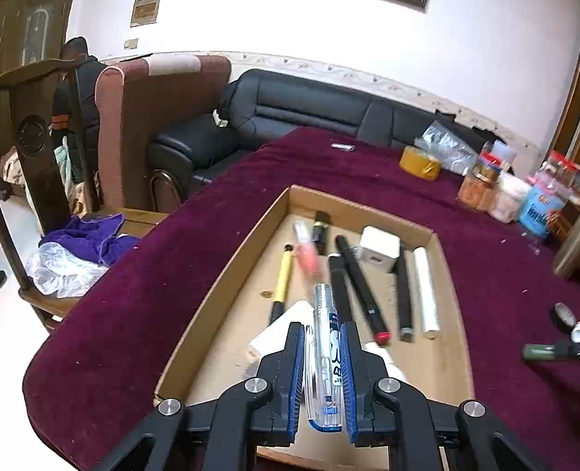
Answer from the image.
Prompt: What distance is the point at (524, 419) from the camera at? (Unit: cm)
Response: Somewhere near 15.3 cm.

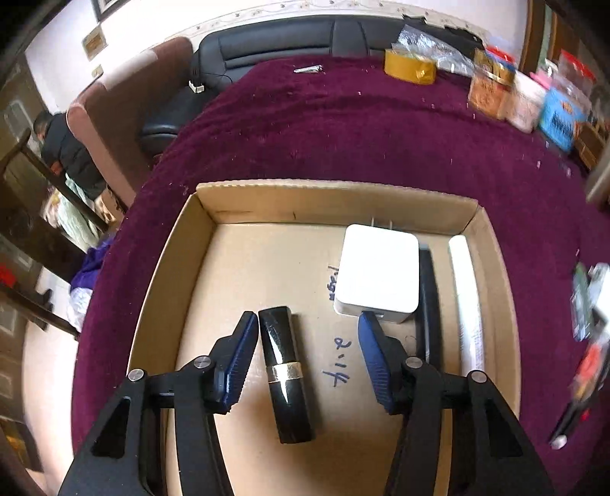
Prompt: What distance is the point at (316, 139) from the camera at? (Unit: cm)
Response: Somewhere near 21.7 cm.

